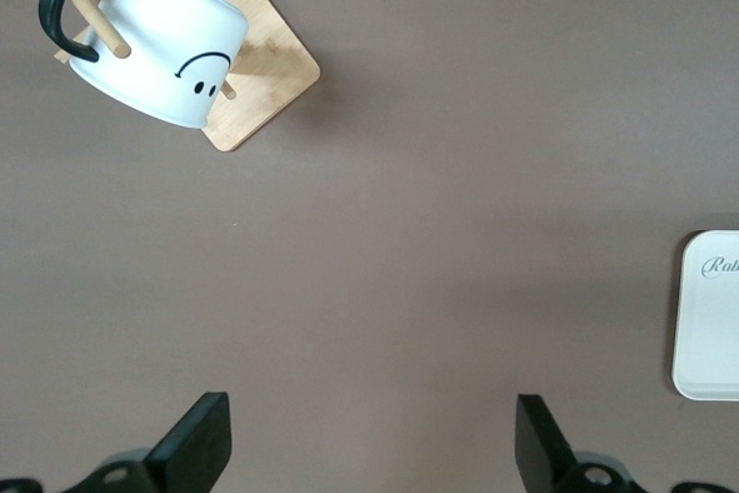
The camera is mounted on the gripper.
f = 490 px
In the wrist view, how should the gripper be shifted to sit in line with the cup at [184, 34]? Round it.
You point straight at the cup at [184, 34] after moving 13 centimeters left and 18 centimeters up.
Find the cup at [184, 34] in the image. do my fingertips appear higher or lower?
The fingertips are lower in the image.
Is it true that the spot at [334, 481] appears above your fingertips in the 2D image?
No.
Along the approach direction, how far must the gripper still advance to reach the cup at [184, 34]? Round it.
Ignoring sideways offset, the cup at [184, 34] is ahead of the fingertips along the gripper's pointing direction by 16 centimeters.
